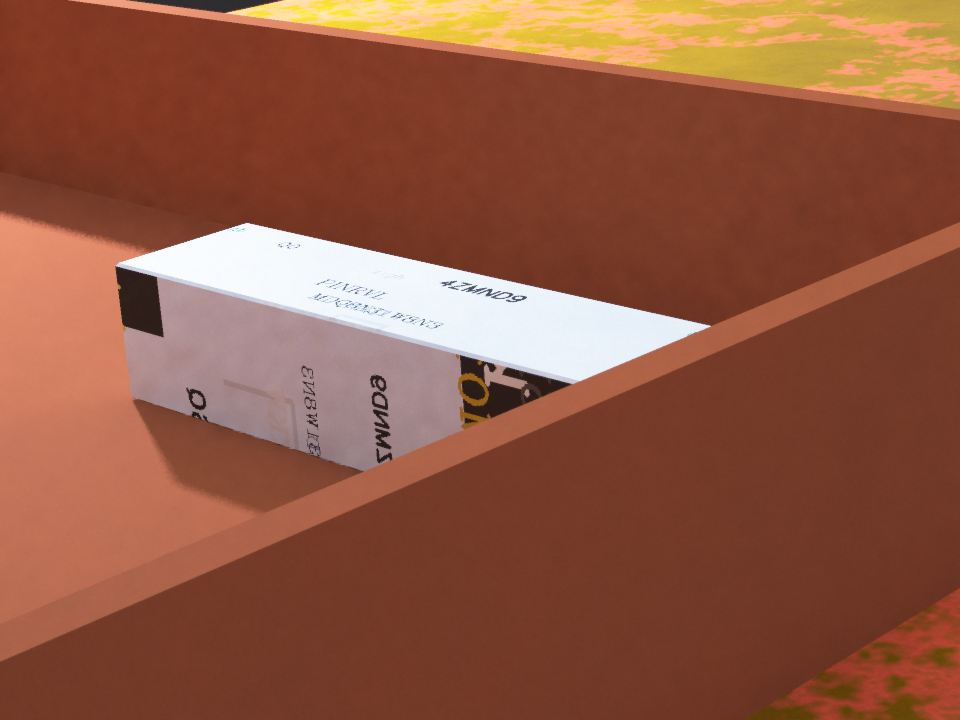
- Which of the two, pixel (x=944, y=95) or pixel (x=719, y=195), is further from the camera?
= pixel (x=944, y=95)
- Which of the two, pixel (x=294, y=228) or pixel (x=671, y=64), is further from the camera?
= pixel (x=671, y=64)
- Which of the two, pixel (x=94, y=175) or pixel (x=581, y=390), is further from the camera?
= pixel (x=94, y=175)
